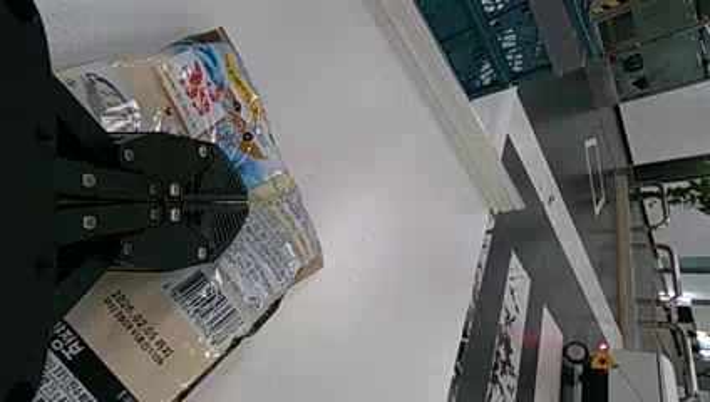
What's the camera depth reading for the point at (429, 379) (metres)? Number only.
0.37
How much distance separates the camera from the point at (449, 288) (metres)? Number only.
0.42
The point at (553, 320) — depth (metres)? Number only.
3.06
distance camera the point at (617, 226)
I need it in metres. Number only.
6.19
depth from camera for the point at (354, 257)
I need it in metres. Number only.
0.31
The point at (657, 41) and the point at (523, 372): which of them is farther from the lens?
point at (657, 41)
For the log: distance between the point at (449, 288) and the point at (657, 41) (metres)? Number only.
8.63
